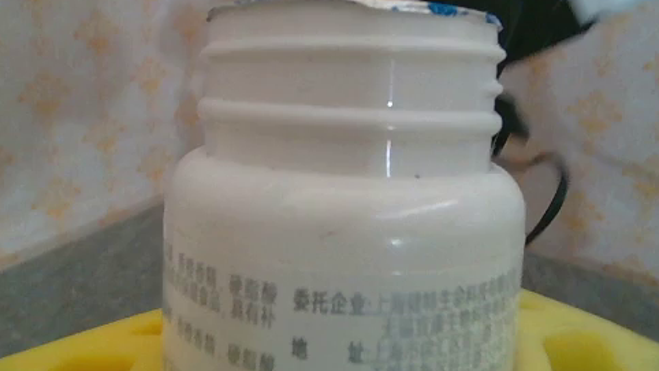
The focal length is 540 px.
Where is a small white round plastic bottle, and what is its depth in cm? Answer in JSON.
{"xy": [346, 221], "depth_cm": 5.2}
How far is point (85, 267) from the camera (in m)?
0.553
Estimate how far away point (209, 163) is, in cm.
6.2
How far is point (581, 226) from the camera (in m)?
0.648
